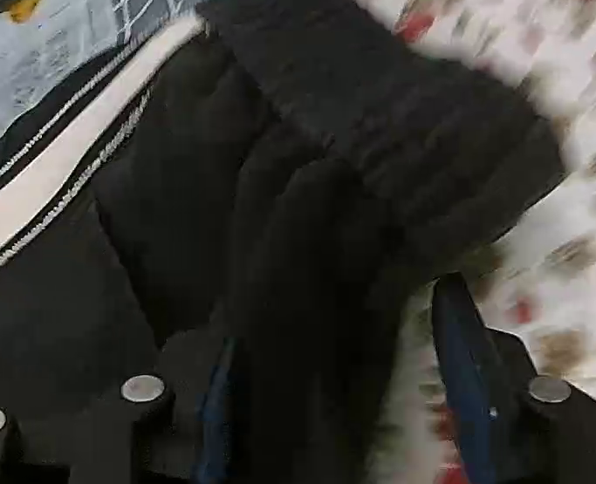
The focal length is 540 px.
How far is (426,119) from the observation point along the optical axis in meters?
0.126

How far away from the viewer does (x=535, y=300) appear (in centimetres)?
13.9

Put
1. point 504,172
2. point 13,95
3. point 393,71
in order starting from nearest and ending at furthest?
1. point 504,172
2. point 393,71
3. point 13,95

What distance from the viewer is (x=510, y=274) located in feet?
0.475

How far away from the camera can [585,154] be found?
0.153 metres

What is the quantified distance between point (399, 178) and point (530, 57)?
0.106 metres

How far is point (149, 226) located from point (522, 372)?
11.8 centimetres

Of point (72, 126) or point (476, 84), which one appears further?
point (72, 126)

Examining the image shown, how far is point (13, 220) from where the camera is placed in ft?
0.705

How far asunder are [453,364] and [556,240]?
0.235 ft

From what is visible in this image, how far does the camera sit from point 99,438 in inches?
2.83

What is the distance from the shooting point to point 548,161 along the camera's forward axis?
12.0cm

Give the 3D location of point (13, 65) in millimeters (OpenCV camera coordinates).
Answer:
(-253, -142, 406)

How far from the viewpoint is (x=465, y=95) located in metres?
0.128

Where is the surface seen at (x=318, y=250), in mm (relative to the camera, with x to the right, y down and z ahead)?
(5, 2, 125)

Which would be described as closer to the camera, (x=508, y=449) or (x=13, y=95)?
(x=508, y=449)

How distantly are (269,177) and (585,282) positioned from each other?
3.65 inches

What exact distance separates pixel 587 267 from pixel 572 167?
3.6 centimetres

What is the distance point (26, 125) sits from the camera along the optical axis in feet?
0.791

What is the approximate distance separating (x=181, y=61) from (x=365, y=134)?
8.7 cm

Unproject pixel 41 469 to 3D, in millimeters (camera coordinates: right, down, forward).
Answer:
(-39, 36, 70)

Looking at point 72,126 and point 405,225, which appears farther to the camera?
point 72,126

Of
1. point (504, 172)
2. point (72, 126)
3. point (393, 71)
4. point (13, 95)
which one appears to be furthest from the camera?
point (13, 95)
